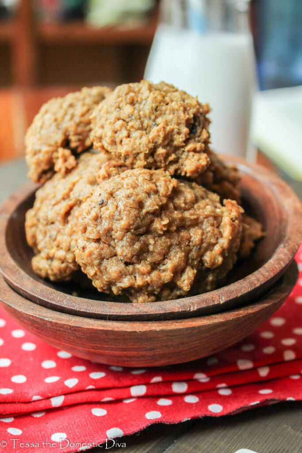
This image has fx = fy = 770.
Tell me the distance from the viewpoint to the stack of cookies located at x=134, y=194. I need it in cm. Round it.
32 cm
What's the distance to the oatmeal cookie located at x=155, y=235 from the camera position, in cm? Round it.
33 cm
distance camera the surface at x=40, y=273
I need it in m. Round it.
0.35 m
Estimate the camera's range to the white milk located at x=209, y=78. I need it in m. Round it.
0.56 m
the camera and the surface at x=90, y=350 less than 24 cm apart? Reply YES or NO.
NO
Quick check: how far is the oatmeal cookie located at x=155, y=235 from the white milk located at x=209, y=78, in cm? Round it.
26 cm
